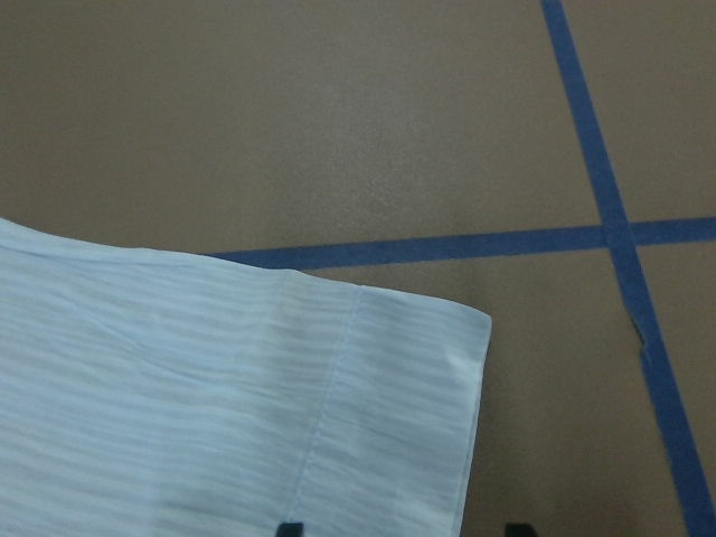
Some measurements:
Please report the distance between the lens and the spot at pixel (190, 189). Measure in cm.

Somewhere near 21.9 centimeters.

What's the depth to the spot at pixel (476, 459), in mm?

168 millimeters from the camera.

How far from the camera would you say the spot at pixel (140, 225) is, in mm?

Its depth is about 213 millimeters.

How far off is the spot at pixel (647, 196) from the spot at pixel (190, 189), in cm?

I'd say 18.5 centimeters.

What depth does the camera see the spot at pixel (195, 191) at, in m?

0.218 meters or so.

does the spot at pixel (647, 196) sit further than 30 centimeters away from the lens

no

